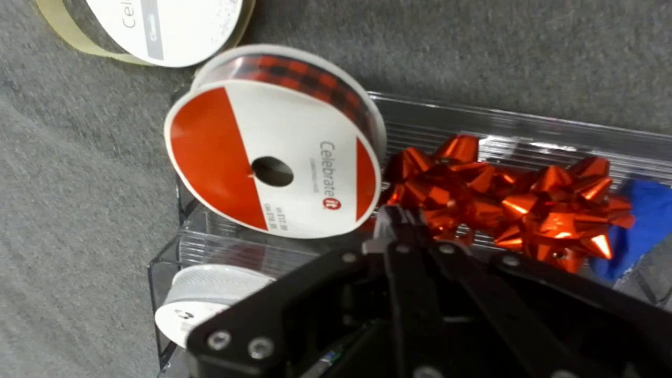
[request] the camera and the surface at (233, 42) less than 10 cm apart?
[reply] no
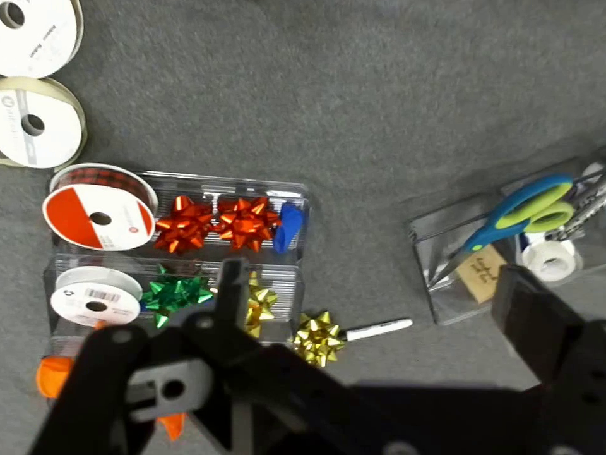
[request] the camera and the tabletop at (359, 95) less than 87 cm apart?
[reply] yes
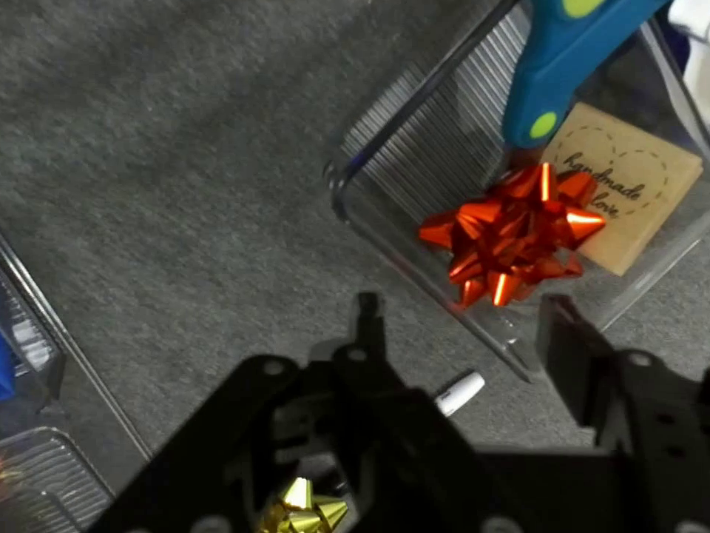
[request] the camera and the tan card at (626, 181) less than 30 cm apart?
[reply] yes
